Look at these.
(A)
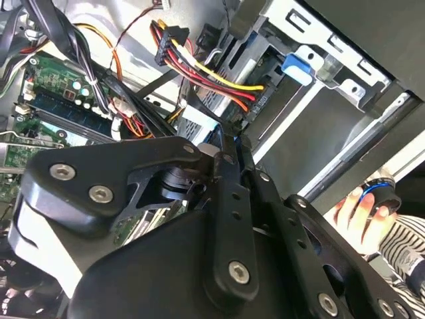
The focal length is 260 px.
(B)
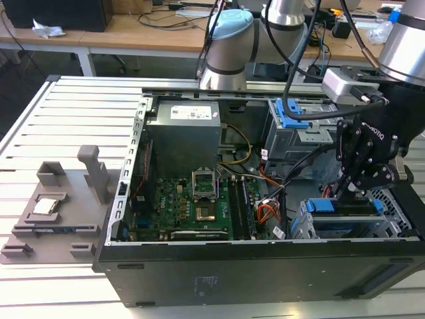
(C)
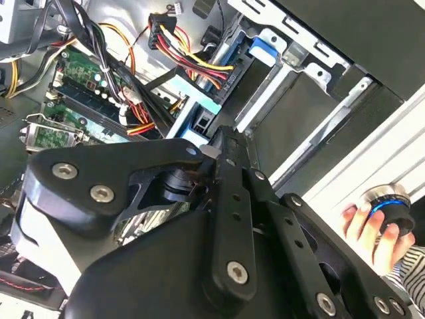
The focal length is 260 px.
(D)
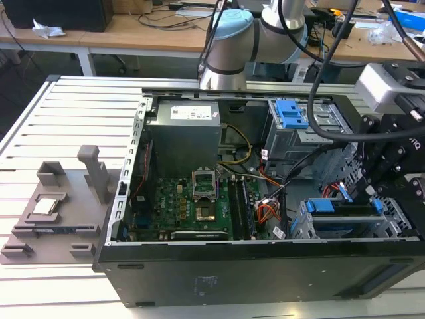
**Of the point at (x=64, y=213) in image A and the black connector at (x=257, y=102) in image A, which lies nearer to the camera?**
The point at (x=64, y=213) in image A.

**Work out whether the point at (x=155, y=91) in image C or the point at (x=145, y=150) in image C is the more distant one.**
The point at (x=155, y=91) in image C.

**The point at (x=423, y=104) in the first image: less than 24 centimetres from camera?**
Yes.

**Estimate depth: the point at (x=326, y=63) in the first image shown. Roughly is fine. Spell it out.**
Fifteen centimetres.

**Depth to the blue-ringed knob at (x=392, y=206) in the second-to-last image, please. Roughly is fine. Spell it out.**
Thirty-seven centimetres.

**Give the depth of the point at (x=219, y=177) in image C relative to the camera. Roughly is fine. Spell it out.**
Ten centimetres.

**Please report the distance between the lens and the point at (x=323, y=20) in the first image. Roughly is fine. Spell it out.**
Twelve centimetres.

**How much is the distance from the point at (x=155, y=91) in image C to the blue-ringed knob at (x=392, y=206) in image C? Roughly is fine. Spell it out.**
Thirty-seven centimetres.

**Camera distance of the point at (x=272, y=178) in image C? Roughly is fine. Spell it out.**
Nineteen centimetres.

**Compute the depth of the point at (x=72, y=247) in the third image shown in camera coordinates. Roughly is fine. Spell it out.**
Six centimetres.

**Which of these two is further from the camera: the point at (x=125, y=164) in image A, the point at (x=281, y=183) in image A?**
The point at (x=281, y=183) in image A.

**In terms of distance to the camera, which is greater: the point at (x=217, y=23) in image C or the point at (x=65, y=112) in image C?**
The point at (x=65, y=112) in image C.

